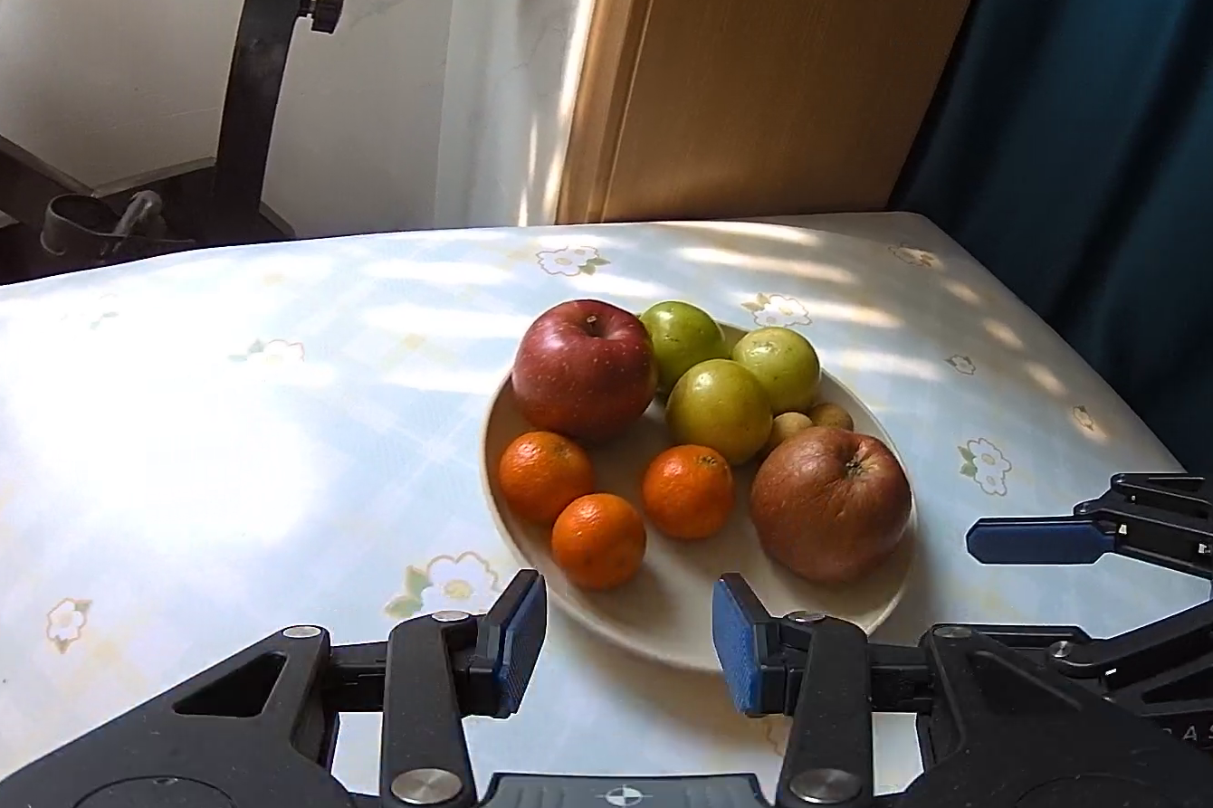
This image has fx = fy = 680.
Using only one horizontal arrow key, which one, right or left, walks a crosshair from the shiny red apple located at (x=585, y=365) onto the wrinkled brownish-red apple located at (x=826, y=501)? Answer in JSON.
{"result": "right"}
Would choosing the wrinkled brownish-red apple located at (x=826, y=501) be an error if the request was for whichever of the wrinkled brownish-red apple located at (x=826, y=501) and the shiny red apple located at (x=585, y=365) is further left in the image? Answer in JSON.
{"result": "yes"}
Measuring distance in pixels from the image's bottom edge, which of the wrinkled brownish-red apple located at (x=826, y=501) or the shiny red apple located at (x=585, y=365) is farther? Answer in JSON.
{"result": "the shiny red apple"}
